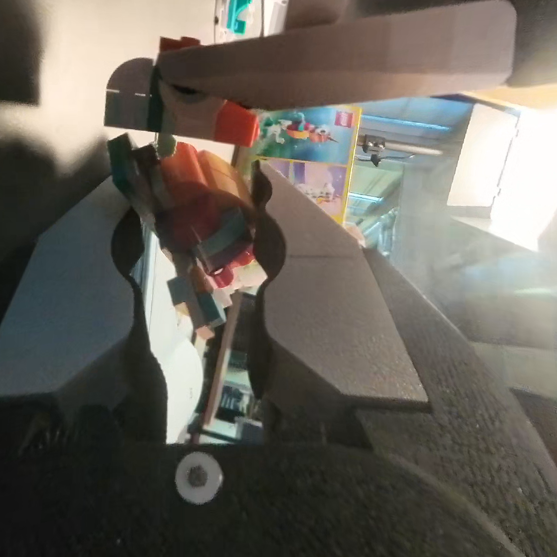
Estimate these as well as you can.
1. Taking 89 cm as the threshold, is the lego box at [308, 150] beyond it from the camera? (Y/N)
N
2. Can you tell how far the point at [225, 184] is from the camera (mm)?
Approximately 104 mm.
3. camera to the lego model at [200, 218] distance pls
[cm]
Somewhere near 10.0 cm.
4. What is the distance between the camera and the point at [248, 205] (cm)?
Depth: 10.9 cm.
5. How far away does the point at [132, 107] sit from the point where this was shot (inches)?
Estimated at 3.0 in.
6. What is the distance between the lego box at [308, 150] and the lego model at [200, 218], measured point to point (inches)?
Close to 16.8 in.
